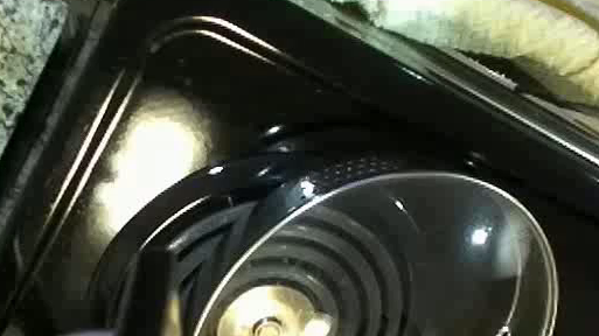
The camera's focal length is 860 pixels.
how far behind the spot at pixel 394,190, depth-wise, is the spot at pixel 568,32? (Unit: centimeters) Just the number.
7.8
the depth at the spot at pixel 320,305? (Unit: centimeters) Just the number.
44.5
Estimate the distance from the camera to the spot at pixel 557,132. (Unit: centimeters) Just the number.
47.6
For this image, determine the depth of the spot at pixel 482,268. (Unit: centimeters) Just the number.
46.9
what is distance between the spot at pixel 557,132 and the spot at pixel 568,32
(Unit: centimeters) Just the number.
7.1
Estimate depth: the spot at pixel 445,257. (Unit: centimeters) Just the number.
46.4
